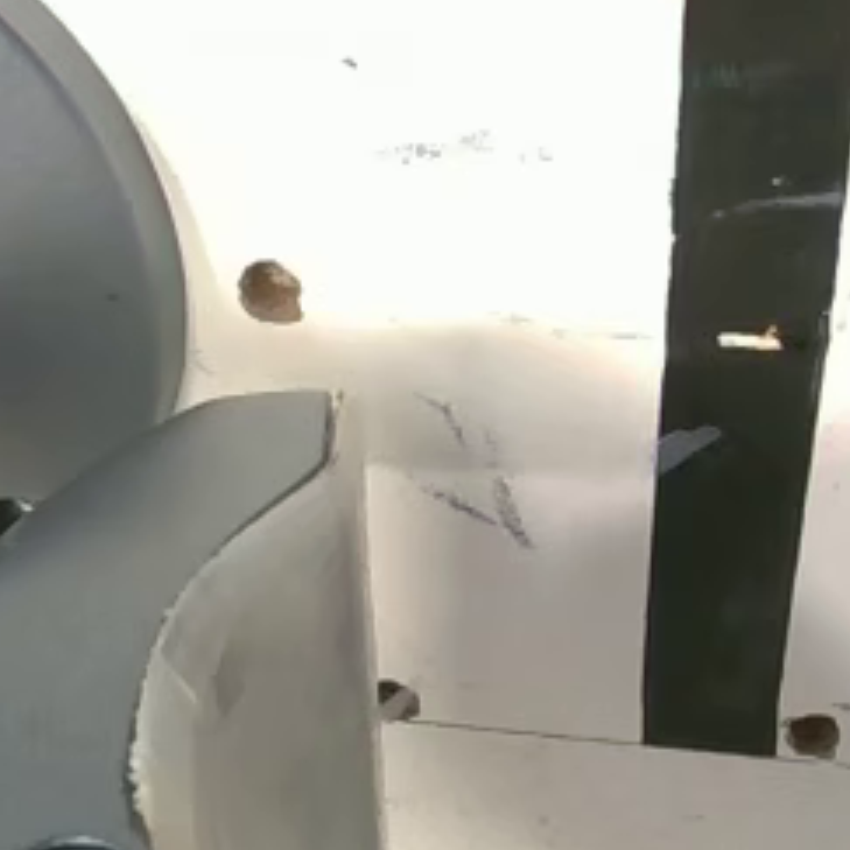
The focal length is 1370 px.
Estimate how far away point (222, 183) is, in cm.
18.0
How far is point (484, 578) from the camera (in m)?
0.205
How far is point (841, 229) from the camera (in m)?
0.166
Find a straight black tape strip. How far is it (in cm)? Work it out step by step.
Pixel: (767, 222)
Edge pixels: (672, 213), (839, 227)
Span in the image = sqrt((839 - 672)^2 + (227 - 213)^2) = 168 px
Physical span ≈ 2.0 cm
Distance = focal length * physical span / span in the image = 1370 * 2.0 / 168 = 16.3 cm
